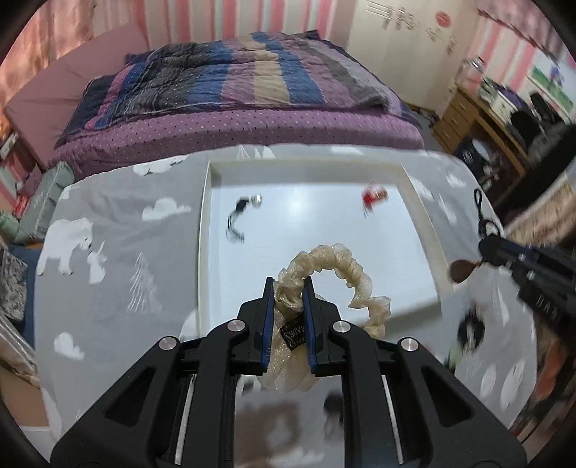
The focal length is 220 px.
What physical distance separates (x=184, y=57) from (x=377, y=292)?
1.73 m

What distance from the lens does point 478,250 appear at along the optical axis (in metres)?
0.32

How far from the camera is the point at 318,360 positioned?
61 millimetres

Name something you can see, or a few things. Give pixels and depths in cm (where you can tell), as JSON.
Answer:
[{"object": "red charm", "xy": [373, 194], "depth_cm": 34.5}, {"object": "grey printed cloth", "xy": [119, 274], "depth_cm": 23.3}, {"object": "cream ruffled scrunchie", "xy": [338, 266]}, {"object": "white tray", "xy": [203, 230], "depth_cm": 25.7}]

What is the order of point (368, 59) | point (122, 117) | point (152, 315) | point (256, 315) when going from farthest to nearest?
point (368, 59) > point (122, 117) > point (152, 315) > point (256, 315)

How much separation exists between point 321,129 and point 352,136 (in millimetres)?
168

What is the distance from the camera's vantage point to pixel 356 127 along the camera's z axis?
3.111 feet

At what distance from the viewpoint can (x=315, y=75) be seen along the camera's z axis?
1.07m

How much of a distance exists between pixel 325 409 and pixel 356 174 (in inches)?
13.64

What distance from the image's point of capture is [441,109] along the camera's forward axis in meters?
2.08

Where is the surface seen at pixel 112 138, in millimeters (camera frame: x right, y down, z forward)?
(-865, -447, 773)

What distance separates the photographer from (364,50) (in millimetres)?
1623

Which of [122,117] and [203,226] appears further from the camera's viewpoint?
[122,117]

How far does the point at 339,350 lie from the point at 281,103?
3.406 feet

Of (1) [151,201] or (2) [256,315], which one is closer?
(2) [256,315]

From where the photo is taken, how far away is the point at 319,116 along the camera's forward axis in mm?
923

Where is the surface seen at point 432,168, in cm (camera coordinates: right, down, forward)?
(33.1, -14.0, 41.9)

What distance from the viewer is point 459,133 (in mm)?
1604
